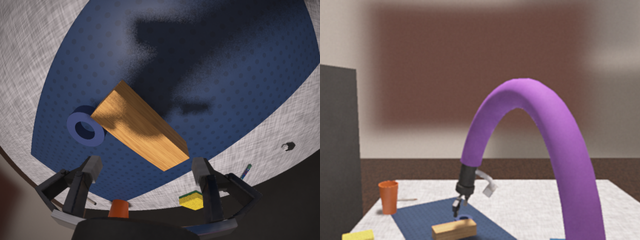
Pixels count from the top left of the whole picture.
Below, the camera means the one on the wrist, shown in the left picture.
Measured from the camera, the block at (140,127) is 15 cm away.
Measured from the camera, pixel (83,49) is 13 cm away.
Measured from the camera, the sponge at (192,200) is 29 cm away.
